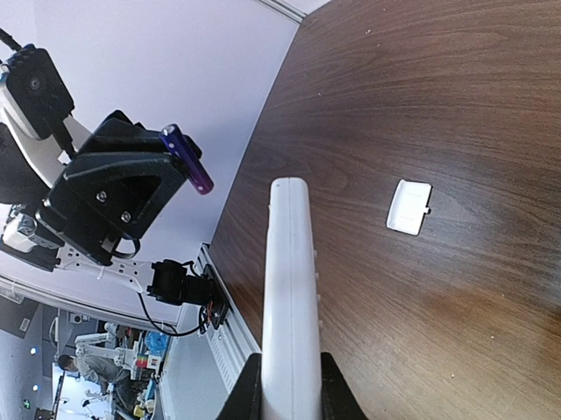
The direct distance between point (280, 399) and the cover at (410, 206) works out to 24 cm.
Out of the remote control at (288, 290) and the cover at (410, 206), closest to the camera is the remote control.
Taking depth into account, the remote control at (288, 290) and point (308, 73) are 56 cm apart.
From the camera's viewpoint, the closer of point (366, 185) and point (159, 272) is point (366, 185).
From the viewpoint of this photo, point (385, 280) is 27 cm away.
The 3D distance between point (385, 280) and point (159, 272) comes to 45 cm.
